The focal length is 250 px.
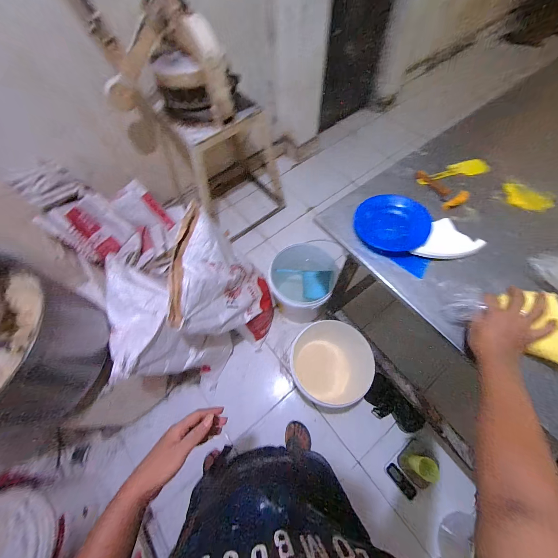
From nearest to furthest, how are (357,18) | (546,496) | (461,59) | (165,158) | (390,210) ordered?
(546,496)
(390,210)
(165,158)
(357,18)
(461,59)

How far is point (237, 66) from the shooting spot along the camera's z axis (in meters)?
1.375

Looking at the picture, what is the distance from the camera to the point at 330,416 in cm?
115.8

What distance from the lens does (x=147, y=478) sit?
320 millimetres

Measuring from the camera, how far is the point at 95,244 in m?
1.075

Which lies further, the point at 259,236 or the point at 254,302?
the point at 259,236

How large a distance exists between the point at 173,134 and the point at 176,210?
382 millimetres

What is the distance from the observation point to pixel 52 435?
97.0 cm

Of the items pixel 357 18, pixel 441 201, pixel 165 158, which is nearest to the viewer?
pixel 441 201

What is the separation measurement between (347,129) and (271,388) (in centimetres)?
199.8

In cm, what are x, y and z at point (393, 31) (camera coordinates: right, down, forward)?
(78.7, -170.3, 168.6)

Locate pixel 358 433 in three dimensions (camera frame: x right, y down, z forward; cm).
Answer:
(36.5, 71.1, 112.8)

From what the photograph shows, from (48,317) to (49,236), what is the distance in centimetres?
36.7

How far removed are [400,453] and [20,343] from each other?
143.5 cm

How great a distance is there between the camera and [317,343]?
125.1cm

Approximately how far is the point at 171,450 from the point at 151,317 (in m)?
0.578

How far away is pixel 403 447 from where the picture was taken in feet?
3.471

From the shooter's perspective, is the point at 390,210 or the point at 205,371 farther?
the point at 205,371

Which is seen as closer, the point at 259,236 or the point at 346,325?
the point at 346,325

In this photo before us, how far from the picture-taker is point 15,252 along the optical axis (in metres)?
0.752

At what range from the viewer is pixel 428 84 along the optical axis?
191.1 cm

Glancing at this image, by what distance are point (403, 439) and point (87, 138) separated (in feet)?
6.568

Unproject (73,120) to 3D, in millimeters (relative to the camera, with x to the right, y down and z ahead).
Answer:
(-923, -713, 1103)
